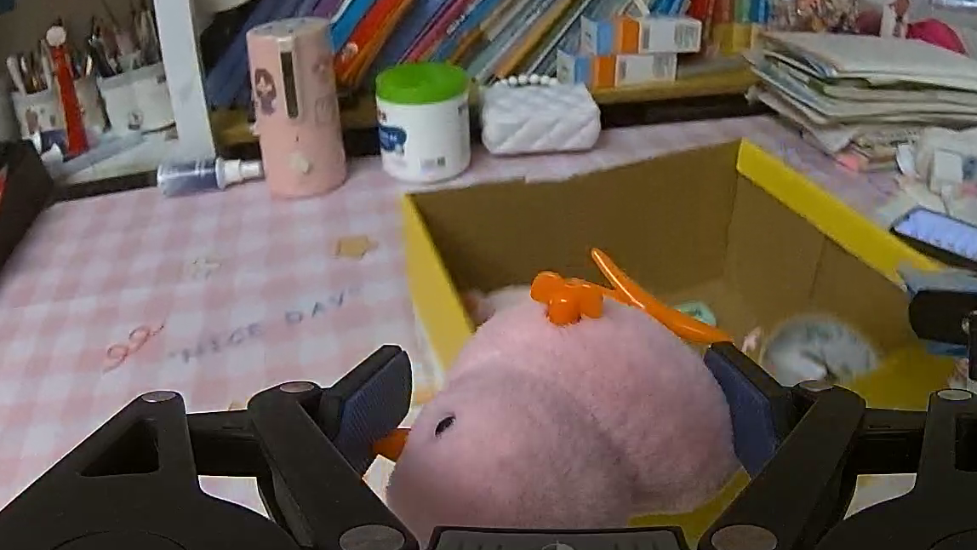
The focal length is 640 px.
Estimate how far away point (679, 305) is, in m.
0.443
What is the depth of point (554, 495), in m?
0.097
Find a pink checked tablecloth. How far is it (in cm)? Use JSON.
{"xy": [134, 278], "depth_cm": 45.0}
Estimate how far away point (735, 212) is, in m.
0.449
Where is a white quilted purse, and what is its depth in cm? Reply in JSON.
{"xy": [540, 116], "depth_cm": 65.0}
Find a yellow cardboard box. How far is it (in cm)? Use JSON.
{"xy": [430, 260], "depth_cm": 29.7}
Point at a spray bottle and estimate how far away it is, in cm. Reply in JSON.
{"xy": [209, 176], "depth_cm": 57.8}
